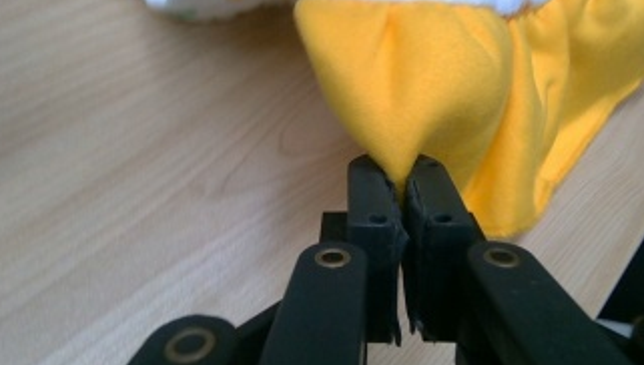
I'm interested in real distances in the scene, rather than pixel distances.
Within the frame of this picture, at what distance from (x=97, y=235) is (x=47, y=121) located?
0.162 ft

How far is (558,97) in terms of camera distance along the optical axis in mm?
162

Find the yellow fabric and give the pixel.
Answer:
(414,75)

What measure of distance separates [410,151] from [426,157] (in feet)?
0.033

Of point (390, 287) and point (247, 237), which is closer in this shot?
point (390, 287)

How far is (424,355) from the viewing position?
146 millimetres

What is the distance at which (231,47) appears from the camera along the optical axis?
0.621 feet

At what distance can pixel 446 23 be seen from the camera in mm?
101

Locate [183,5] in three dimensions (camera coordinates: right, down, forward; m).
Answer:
(-0.055, -0.071, 0.174)

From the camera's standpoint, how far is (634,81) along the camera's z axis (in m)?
0.198

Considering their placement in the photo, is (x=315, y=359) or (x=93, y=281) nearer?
(x=315, y=359)

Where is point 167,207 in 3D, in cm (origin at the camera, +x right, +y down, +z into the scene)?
(-5.3, 0.9, 15.5)

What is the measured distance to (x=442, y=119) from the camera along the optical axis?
98mm

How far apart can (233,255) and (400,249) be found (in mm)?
82

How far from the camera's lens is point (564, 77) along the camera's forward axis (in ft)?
0.532

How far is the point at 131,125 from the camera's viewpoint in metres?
0.166

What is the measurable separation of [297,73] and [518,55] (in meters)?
0.091

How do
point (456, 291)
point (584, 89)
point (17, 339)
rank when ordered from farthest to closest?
point (584, 89), point (17, 339), point (456, 291)
